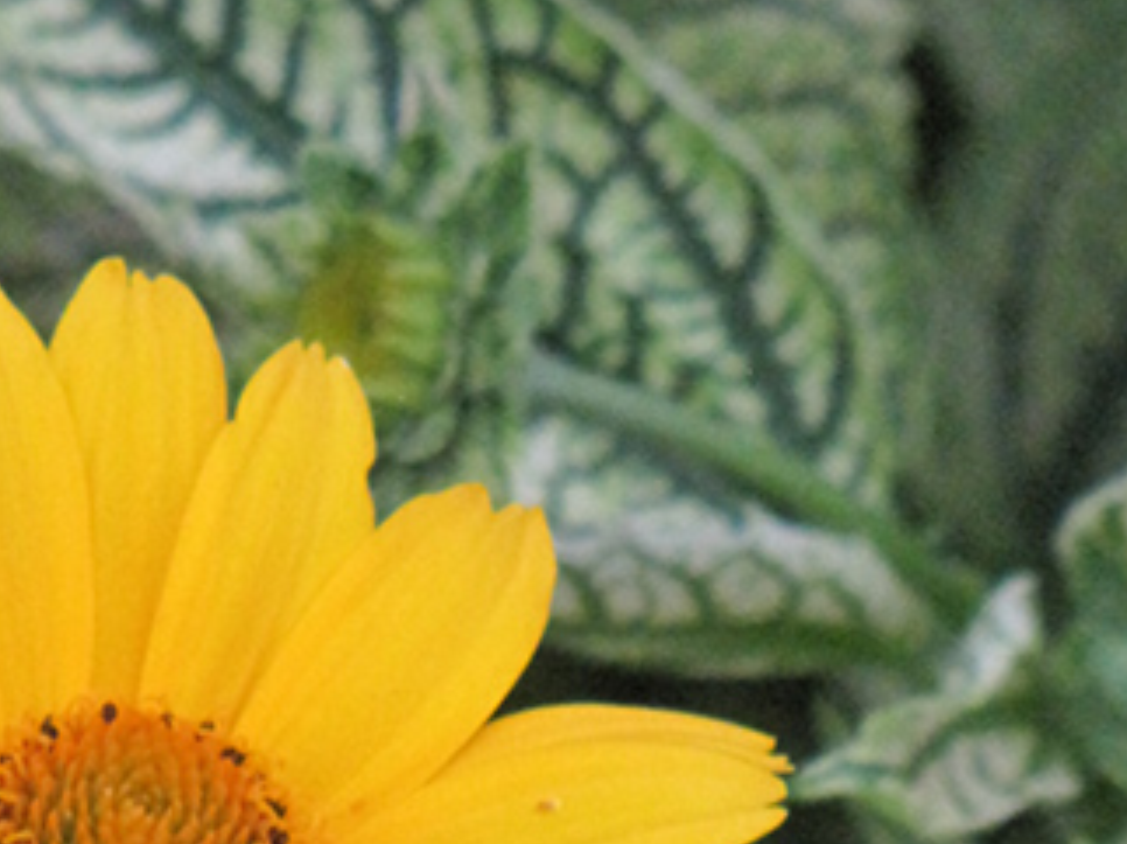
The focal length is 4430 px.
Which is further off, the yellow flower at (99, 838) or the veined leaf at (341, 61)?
the veined leaf

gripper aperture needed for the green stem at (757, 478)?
about 3 millimetres

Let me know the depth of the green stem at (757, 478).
about 247 millimetres

